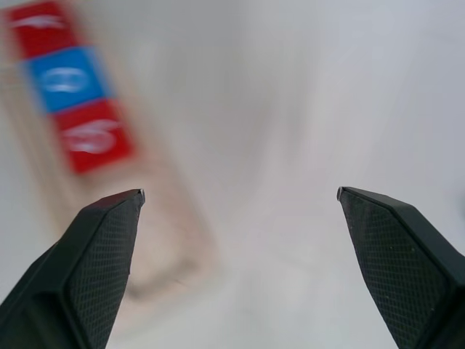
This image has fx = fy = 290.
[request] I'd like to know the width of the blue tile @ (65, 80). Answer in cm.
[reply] 3.1cm.
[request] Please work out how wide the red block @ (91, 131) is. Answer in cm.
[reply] 3.0cm.
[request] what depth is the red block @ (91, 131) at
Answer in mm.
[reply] 142mm.
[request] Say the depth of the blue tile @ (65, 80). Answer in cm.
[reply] 14.7cm.
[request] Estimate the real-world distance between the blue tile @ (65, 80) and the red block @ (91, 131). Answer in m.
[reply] 0.032m.
